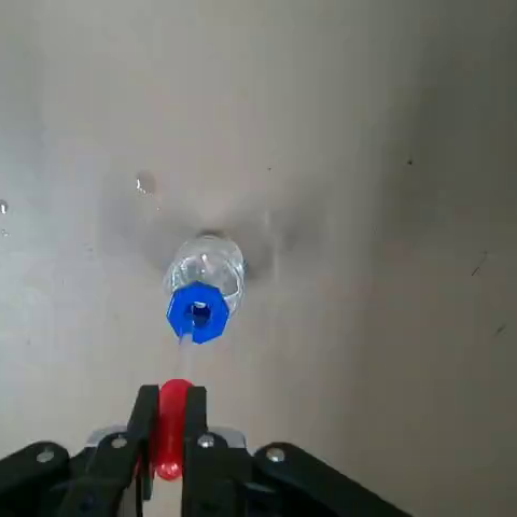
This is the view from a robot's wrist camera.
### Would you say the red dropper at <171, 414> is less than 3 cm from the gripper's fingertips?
yes

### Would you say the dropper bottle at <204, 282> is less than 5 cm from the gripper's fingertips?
no

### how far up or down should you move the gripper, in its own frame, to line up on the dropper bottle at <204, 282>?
up by 3.0 cm

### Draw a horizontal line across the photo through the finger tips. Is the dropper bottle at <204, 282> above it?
yes

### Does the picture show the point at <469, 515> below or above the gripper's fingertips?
below

